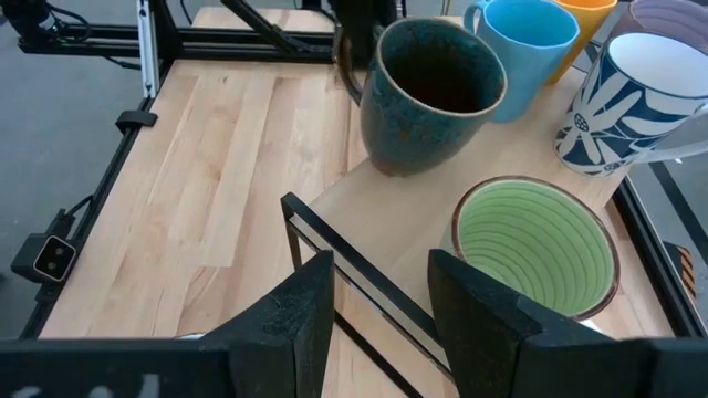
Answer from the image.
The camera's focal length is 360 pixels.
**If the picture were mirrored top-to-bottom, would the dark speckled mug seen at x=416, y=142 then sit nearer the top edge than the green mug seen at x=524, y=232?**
no

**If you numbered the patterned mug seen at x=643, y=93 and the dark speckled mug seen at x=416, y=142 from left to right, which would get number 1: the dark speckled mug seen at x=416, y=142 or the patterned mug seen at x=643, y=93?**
the dark speckled mug

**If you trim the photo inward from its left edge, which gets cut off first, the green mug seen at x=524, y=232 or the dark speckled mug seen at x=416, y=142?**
the dark speckled mug

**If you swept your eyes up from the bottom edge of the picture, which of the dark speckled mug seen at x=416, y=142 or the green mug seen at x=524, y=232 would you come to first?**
the green mug

